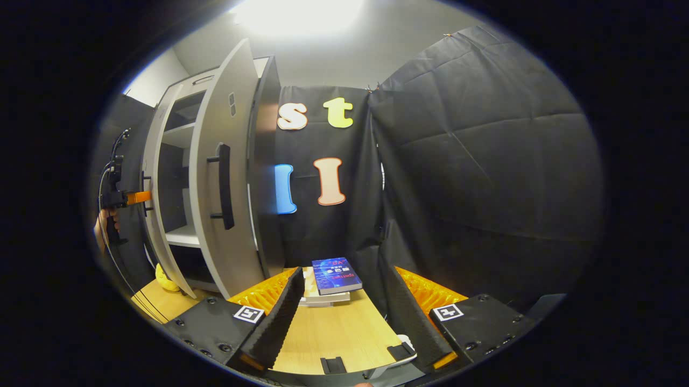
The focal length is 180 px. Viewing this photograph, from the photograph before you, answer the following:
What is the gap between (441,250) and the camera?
59.4 centimetres

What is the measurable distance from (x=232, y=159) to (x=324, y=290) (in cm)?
47.3

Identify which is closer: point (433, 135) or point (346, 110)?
point (433, 135)

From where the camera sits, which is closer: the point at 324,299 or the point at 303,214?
the point at 324,299

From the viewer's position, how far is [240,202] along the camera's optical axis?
31.8 cm

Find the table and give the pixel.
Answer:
[334,333]

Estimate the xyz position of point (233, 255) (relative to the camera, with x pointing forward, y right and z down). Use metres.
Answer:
(0.242, -0.196, 0.115)

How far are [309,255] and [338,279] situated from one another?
16.59 inches

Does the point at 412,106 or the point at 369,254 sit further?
the point at 369,254

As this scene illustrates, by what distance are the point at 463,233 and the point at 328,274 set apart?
50.2 cm

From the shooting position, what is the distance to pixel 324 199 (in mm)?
908

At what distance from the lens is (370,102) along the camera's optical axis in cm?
97.3

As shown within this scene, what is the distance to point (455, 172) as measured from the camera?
506 mm

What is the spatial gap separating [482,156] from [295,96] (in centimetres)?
98.2

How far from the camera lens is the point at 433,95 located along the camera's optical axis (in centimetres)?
51.1

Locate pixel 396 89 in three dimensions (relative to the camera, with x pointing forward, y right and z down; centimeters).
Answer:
(72.0, 27.3, -65.2)

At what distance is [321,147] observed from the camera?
2.941 ft

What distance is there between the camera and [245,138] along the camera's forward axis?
337mm
